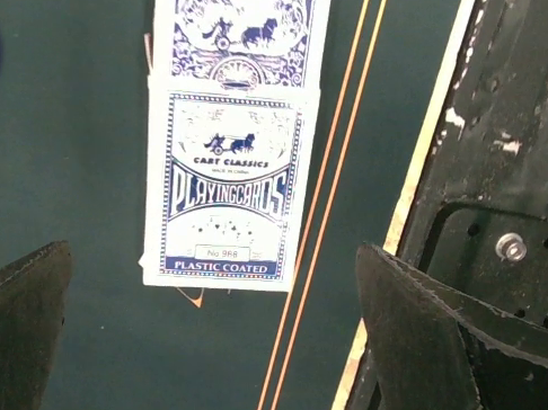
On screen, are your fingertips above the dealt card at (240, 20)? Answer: No.
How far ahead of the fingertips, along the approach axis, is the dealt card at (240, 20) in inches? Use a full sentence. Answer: The approach-axis offset between the TCP and the dealt card at (240, 20) is 3.2in.
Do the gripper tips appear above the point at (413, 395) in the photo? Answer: Yes.
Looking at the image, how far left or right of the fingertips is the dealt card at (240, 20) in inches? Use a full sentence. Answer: The left-right offset of the dealt card at (240, 20) with respect to the end effector is 0.3in to the right.
